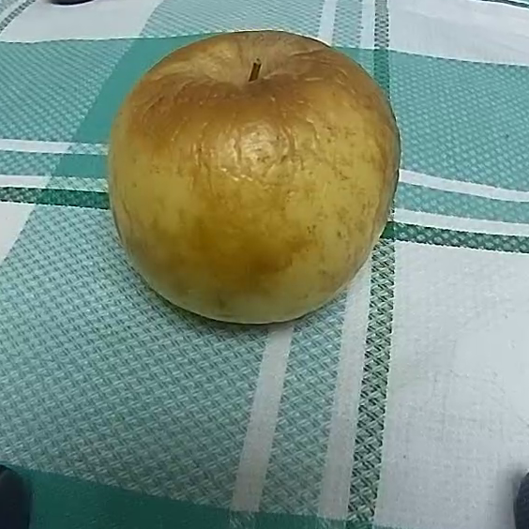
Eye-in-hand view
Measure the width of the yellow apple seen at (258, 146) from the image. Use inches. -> 2.3
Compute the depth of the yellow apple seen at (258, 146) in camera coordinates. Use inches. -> 4.0
